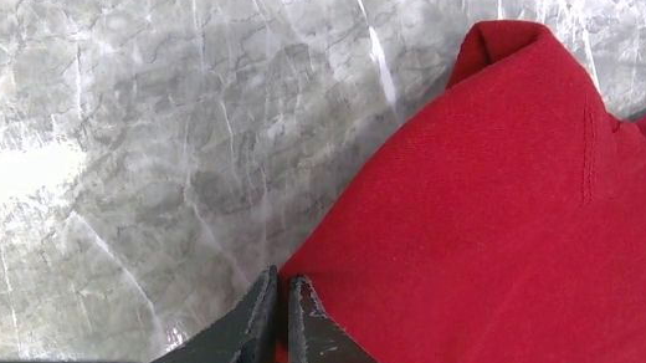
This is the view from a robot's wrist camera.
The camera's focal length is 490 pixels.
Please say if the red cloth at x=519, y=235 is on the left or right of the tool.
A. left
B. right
B. right
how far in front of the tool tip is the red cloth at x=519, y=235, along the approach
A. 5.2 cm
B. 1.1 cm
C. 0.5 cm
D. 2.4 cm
A. 5.2 cm
